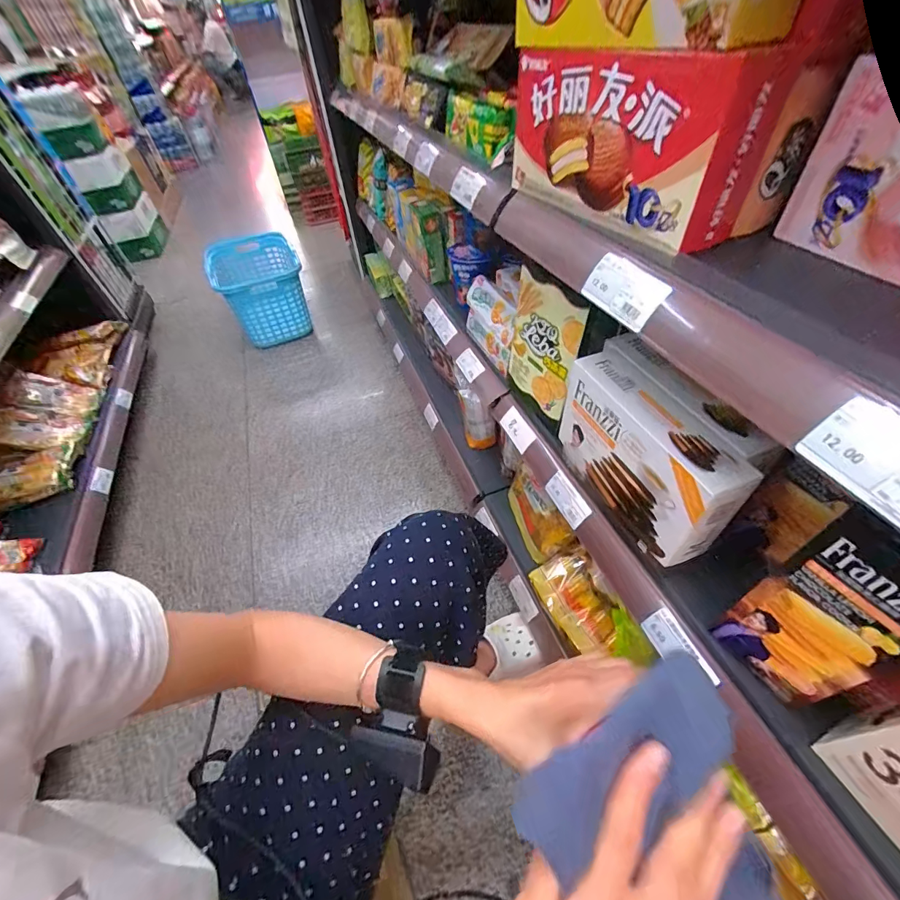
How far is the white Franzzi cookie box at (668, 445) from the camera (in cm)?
45.9
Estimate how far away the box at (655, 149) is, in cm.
35.5
